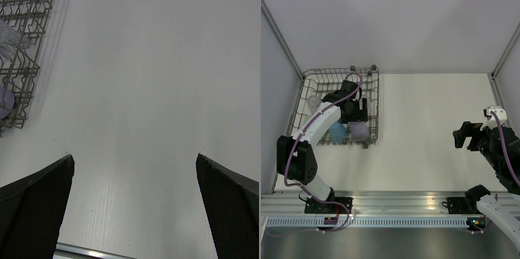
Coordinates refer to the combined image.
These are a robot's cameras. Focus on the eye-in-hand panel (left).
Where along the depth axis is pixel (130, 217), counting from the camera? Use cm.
40.0cm
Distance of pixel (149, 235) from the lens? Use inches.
15.1in
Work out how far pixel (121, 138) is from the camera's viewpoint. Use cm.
45.0cm
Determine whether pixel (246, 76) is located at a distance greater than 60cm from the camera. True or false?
false
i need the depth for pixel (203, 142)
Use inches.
16.1in
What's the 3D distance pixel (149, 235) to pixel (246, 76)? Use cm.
37.1cm
